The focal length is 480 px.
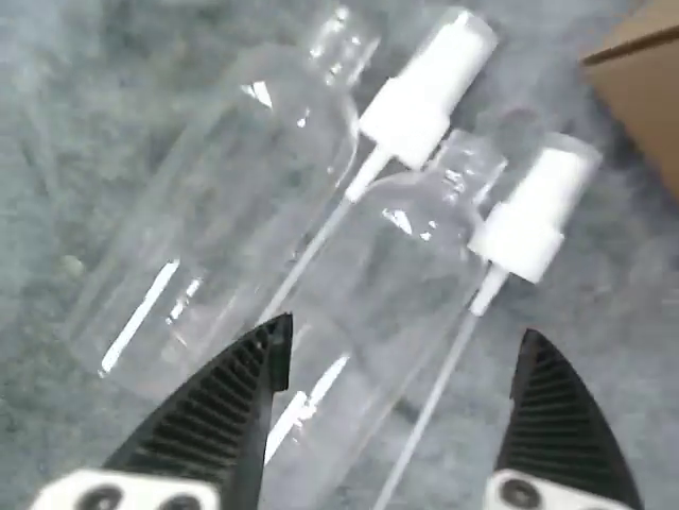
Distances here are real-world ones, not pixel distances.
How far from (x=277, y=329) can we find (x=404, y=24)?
13.3 cm

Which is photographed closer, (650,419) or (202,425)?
(202,425)

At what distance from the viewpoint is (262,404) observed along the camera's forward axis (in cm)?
10.5

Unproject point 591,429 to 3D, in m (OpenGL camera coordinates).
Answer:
(0.045, -0.032, -0.089)

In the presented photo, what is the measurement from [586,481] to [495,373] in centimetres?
13.3

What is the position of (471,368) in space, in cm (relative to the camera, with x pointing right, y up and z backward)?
(5.3, -4.9, -20.8)

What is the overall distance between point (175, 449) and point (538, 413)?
68mm

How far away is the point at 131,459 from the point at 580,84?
198 millimetres

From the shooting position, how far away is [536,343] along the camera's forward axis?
4.58 inches

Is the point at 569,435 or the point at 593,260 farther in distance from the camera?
the point at 593,260

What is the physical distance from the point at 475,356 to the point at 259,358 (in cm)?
12.1

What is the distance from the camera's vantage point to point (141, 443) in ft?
0.276

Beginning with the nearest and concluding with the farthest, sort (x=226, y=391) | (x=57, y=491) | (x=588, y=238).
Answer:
(x=57, y=491)
(x=226, y=391)
(x=588, y=238)

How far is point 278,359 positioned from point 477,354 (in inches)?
4.47

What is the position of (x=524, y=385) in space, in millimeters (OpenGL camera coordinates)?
(38, -28, -103)

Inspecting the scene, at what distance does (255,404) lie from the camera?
101mm

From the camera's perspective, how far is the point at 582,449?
0.085 metres

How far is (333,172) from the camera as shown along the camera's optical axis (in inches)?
7.71

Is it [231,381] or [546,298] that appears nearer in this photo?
[231,381]

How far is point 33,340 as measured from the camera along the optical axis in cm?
20.8

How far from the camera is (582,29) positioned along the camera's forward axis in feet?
0.615

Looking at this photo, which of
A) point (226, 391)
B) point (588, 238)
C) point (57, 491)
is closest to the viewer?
point (57, 491)

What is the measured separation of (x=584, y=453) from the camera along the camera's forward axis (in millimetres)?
84
